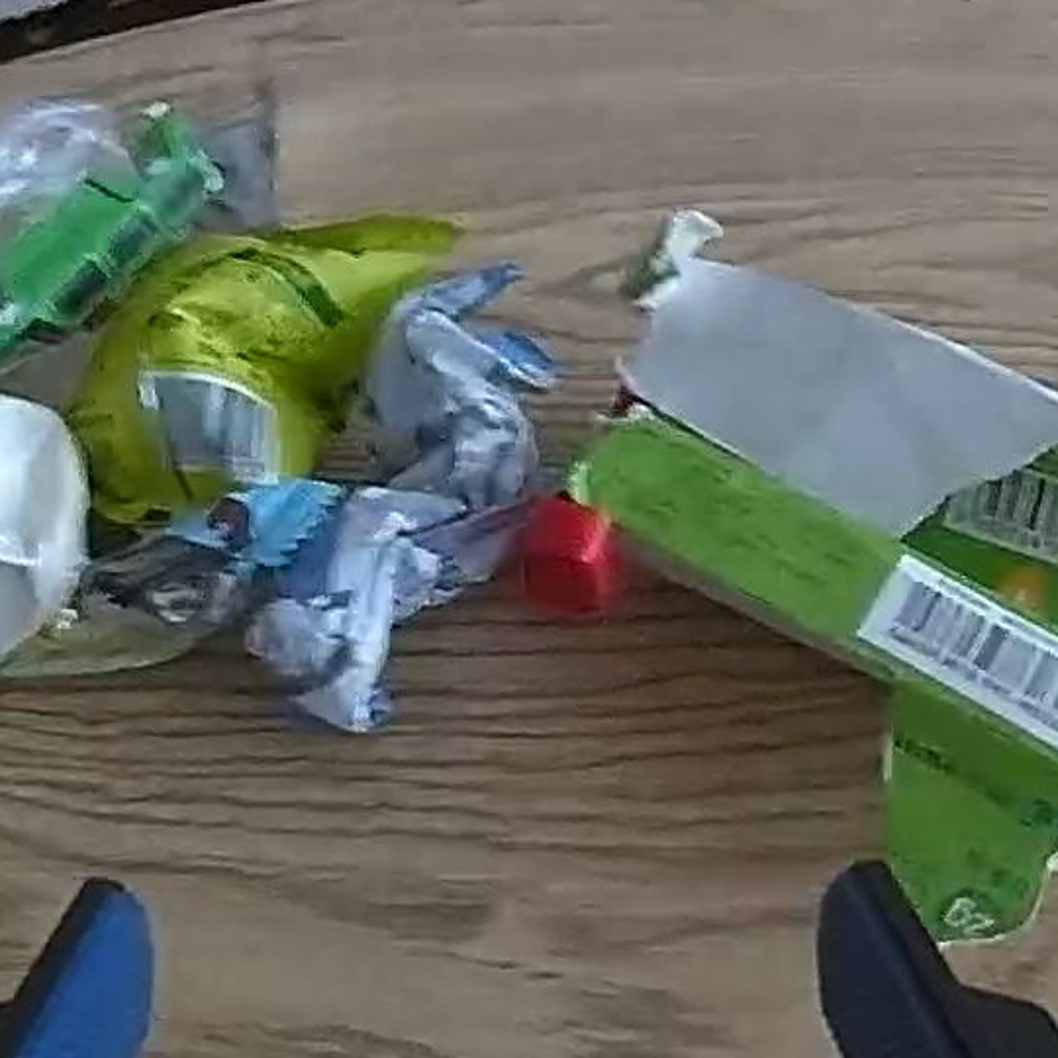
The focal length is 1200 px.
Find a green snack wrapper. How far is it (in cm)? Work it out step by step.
Location: (228, 359)
Edge pixels: (128, 524), (316, 226)
Span in the image = sqrt((316 - 128)^2 + (524 - 226)^2) = 352 px
Actual span ≈ 6.9 cm
Depth = focal length * actual span / span in the image = 1200 * 6.9 / 352 = 23.5 cm
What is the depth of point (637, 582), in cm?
22.2
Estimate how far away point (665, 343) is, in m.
0.205
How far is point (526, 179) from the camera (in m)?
0.313
